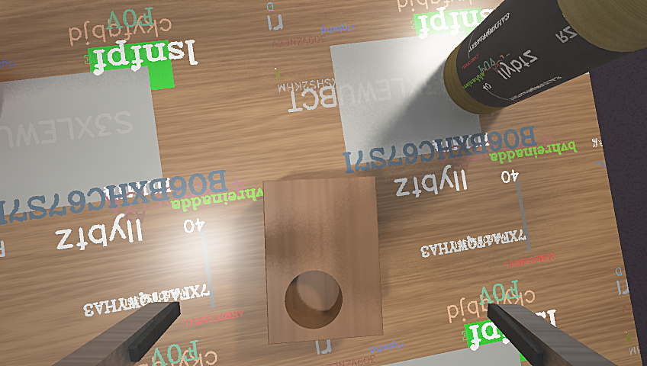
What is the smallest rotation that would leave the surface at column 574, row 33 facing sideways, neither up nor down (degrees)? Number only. 2
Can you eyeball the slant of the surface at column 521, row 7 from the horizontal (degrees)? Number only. 90
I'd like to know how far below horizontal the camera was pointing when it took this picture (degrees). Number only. 86
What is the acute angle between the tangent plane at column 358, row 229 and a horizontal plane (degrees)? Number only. 0
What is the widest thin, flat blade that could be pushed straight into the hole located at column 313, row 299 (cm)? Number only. 3
